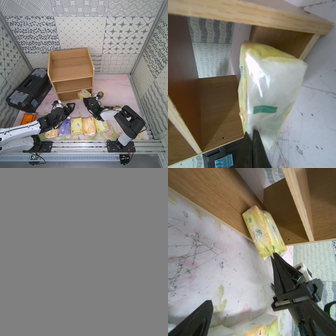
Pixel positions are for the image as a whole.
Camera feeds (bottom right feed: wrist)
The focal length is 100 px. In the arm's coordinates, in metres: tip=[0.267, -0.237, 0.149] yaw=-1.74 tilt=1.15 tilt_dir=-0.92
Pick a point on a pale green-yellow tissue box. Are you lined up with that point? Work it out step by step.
Pale green-yellow tissue box: pixel (263, 234)
Going straight down, the gripper lands at: (193, 294)
Error right in the image ≈ 0.096 m
Error up in the image ≈ 0.119 m
Image right, in the arm's axes = (cos(yaw), sin(yaw)) = (cos(-1.74), sin(-1.74)) = (-0.168, -0.986)
Image up, in the arm's axes = (-sin(yaw), cos(yaw)) = (0.986, -0.168)
Move = error right × image right + error up × image up = 0.096 × (-0.168, -0.986) + 0.119 × (0.986, -0.168) = (0.101, -0.115) m
Goal = tip + move = (0.267, -0.237) + (0.101, -0.115) = (0.368, -0.352) m
Distance to move = √(0.101² + (-0.115)²) = 0.153 m
Lined up (within 0.02 m)? 0.153 ≥ 0.02, so no
